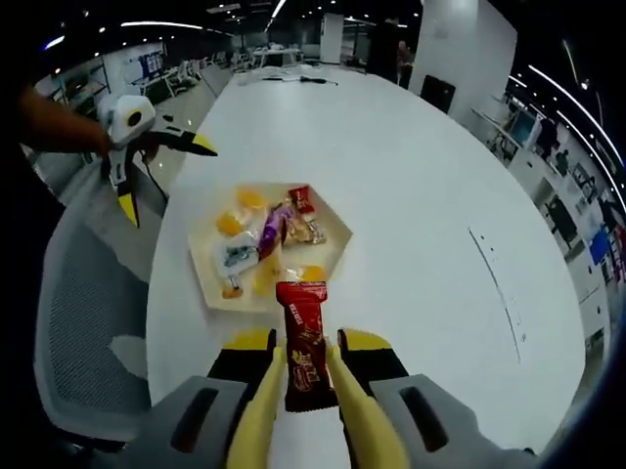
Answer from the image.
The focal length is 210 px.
In terms of distance to the camera, which is greater: the beige hexagonal tray seen at (333, 239) or the red wrapped snack bar seen at (301, 311)? beige hexagonal tray
How far are the beige hexagonal tray seen at (333, 239) and the red wrapped snack bar seen at (301, 311) from each other? (in millimetres) Just the number. 160
What's the range from the camera to pixel (205, 250)? (in millimetres) Just the number. 267
Is pixel (485, 270) in front of pixel (332, 131), as seen from the camera? yep
Say which is nearer to the lens: pixel (475, 295) or pixel (145, 214). pixel (475, 295)
